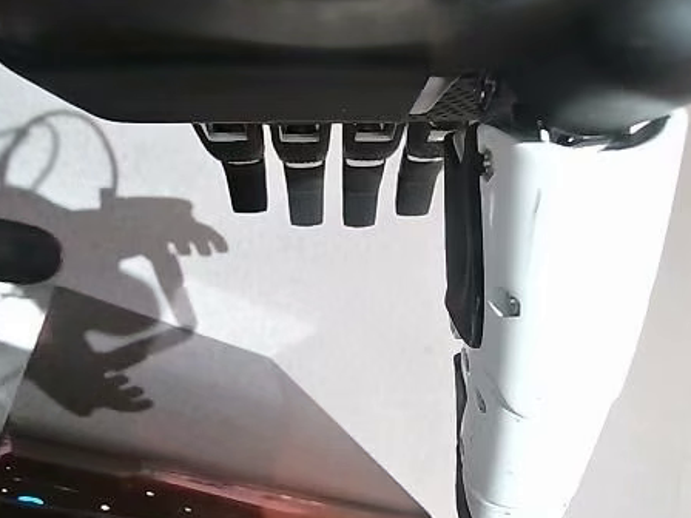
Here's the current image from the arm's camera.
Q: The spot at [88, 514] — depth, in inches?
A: Looks like 8.8in.
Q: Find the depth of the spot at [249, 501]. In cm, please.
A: The spot at [249, 501] sits about 25.6cm away.
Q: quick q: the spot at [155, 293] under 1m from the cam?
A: Yes.
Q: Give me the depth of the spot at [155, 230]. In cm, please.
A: I'd say 55.8cm.
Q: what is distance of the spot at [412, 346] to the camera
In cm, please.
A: Close to 73.8cm.
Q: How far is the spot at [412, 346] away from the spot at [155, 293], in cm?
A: Around 37.1cm, point to point.
